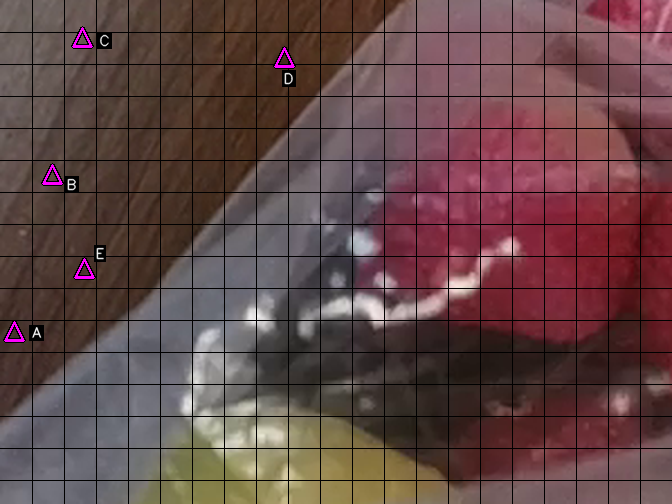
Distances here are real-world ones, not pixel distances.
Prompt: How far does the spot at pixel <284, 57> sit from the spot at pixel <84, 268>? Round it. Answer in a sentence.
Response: A string stretched from the spot at pixel <84, 268> to the spot at pixel <284, 57> would measure 0.06 m.

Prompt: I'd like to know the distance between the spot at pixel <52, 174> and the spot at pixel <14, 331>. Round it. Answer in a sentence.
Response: The Euclidean distance from the spot at pixel <52, 174> to the spot at pixel <14, 331> measures 0.04 m.

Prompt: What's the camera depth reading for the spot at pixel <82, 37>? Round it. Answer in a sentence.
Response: Along the camera's viewing axis, the spot at pixel <82, 37> is 0.15 m out.

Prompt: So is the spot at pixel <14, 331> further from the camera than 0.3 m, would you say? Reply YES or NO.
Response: NO.

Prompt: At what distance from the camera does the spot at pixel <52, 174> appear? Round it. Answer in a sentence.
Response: Relative to the camera, the spot at pixel <52, 174> sits at a depth of 0.15 m.

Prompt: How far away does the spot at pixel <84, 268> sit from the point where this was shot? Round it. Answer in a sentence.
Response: From where the picture was taken, the spot at pixel <84, 268> is about 0.16 m away.

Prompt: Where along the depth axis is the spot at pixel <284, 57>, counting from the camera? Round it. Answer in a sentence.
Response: Measured from the camera, the spot at pixel <284, 57> is 0.15 m away.

